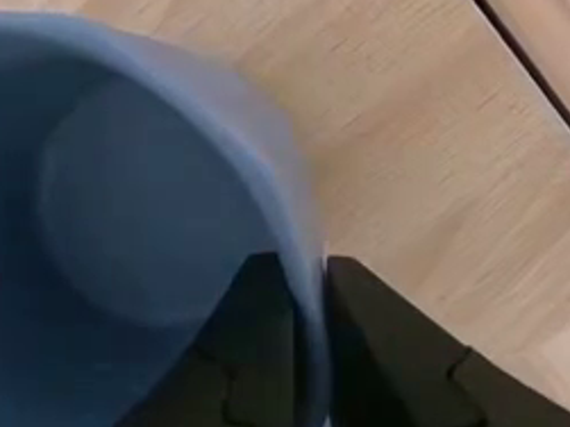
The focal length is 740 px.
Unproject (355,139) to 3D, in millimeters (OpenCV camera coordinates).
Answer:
(18, -19, 188)

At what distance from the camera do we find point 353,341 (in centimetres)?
8.5

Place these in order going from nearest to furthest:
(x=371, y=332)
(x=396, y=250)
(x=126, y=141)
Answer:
(x=371, y=332), (x=126, y=141), (x=396, y=250)

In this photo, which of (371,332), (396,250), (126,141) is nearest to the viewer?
(371,332)

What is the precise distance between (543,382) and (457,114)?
0.114m

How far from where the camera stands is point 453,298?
0.653 feet

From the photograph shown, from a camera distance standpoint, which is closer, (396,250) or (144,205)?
(144,205)

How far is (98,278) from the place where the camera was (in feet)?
0.587

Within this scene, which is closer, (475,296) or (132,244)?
(132,244)

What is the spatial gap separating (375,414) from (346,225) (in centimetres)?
11.5

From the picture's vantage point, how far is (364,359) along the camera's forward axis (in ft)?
0.268

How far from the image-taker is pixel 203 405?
65mm

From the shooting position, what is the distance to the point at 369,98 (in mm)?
186

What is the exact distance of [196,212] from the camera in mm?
173

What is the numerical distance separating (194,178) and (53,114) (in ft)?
0.116

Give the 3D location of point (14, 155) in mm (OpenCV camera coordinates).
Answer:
(-61, -13, 162)

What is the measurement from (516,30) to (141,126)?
12.3cm

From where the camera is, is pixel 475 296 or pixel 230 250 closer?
pixel 230 250

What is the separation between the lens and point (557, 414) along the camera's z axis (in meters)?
0.066

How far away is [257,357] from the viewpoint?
0.074 m

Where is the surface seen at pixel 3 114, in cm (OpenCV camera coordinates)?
(-5.8, -2.0, 14.8)

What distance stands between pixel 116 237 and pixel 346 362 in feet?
0.327

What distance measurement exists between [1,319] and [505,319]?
0.127m
